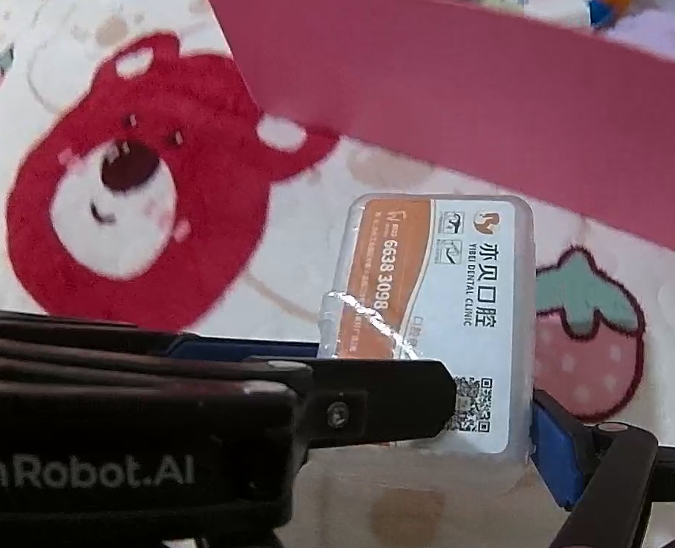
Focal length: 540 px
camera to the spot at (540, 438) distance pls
roughly 4.6 inches
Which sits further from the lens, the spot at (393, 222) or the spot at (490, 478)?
the spot at (393, 222)
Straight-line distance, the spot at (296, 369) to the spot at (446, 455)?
roughly 1.9 inches
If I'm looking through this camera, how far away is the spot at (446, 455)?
roughly 4.7 inches
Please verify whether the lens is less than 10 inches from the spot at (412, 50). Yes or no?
yes
